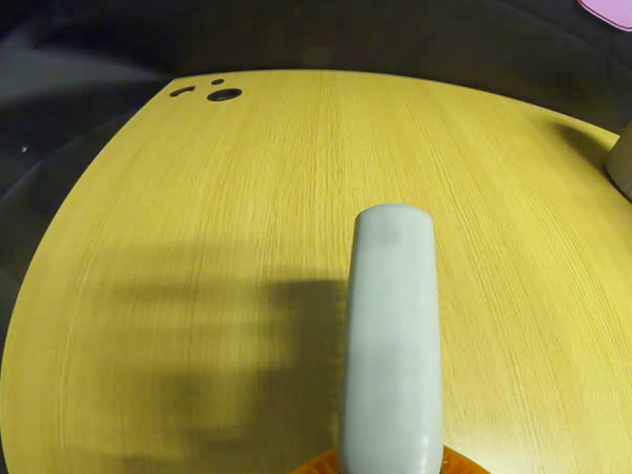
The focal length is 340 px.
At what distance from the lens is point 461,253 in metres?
0.277

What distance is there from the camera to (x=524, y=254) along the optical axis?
279 millimetres

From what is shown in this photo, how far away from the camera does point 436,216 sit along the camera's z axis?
308 millimetres

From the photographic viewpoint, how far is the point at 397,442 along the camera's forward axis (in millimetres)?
85

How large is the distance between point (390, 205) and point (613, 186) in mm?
516

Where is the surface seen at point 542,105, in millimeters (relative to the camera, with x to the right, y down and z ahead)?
(462, -361, 569)

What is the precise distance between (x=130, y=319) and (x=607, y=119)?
3.160 feet

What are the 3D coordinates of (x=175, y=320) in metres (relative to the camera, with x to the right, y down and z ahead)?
(-0.106, 0.064, 0.228)

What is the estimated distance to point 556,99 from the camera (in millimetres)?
544

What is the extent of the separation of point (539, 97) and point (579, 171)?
10.77 inches

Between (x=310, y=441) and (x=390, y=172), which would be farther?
(x=390, y=172)

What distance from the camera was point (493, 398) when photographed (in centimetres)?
18.5

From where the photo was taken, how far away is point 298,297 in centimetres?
24.3

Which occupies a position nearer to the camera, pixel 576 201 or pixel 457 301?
pixel 457 301

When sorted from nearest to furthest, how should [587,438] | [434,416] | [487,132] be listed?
[434,416] < [587,438] < [487,132]

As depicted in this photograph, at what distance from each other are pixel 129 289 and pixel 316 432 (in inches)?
7.50

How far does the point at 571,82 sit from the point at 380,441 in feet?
2.567

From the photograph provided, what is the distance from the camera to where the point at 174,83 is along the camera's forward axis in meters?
0.551

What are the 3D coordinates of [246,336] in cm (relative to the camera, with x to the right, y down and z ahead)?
(-5.0, 7.5, 22.1)

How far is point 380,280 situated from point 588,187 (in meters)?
0.464

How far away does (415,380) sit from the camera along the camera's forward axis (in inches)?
3.85

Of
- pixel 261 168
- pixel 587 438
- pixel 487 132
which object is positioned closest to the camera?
pixel 587 438

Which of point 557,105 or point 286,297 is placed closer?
point 286,297
